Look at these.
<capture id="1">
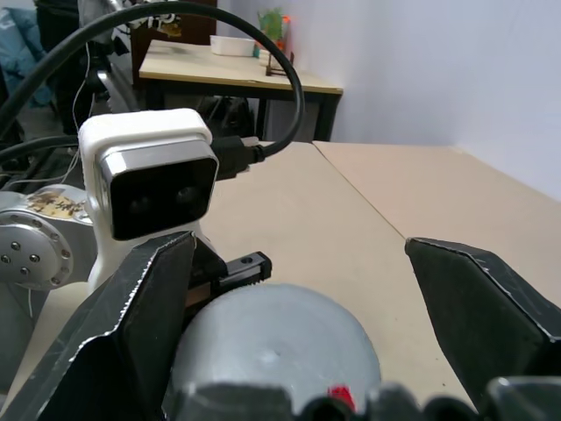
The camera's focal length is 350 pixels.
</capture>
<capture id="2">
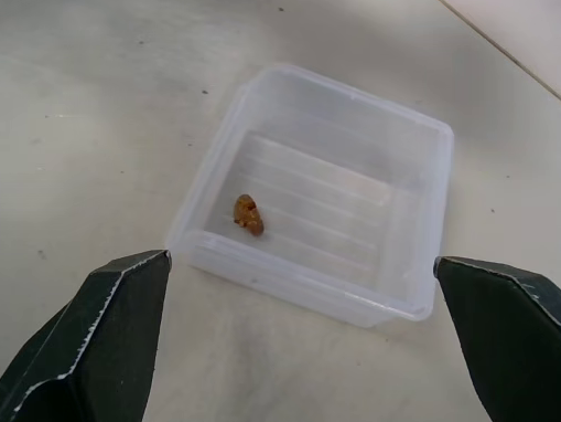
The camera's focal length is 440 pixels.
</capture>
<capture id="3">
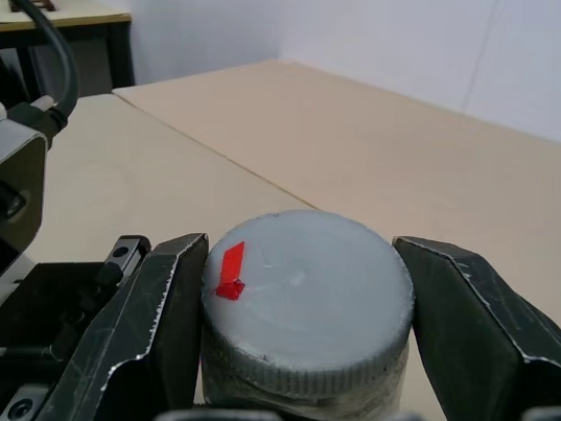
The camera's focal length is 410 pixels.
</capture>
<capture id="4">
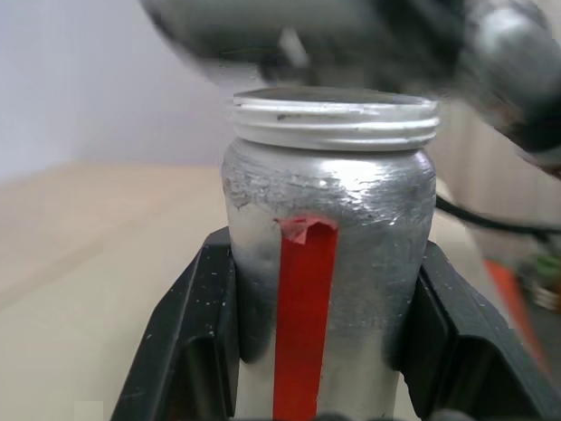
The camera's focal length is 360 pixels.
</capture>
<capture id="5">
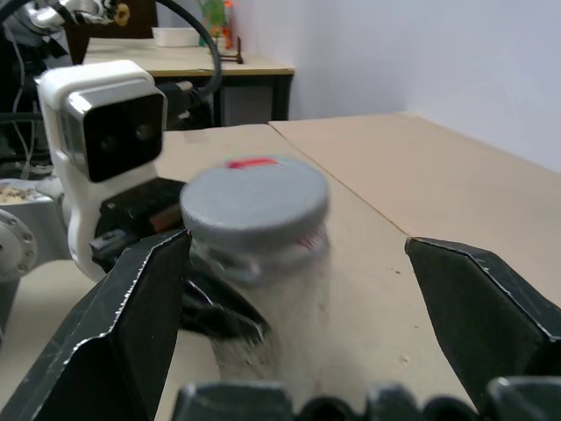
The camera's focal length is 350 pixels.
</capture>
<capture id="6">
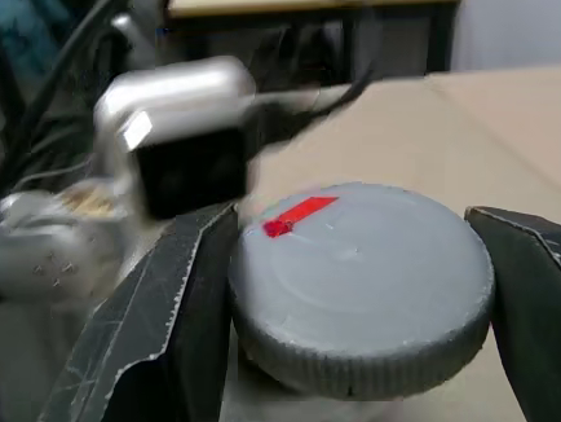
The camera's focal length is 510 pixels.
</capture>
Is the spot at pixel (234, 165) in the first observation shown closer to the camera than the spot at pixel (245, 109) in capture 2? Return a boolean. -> True
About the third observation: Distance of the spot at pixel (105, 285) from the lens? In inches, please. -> Approx. 5 inches
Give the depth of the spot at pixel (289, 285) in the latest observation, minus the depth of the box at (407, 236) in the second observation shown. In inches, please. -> -5 inches
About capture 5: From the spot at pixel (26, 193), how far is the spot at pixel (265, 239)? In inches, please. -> Approx. 7 inches
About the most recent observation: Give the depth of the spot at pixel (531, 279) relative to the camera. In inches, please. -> Approx. 3 inches
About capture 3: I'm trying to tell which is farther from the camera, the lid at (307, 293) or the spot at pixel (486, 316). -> The lid at (307, 293)
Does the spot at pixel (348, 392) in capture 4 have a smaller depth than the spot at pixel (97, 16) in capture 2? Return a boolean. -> True
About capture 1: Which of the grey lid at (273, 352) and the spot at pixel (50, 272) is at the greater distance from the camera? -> The spot at pixel (50, 272)
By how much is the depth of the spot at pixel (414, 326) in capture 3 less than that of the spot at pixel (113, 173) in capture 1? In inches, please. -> 1 inch
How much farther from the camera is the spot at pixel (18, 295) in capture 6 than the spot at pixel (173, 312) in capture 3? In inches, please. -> 8 inches
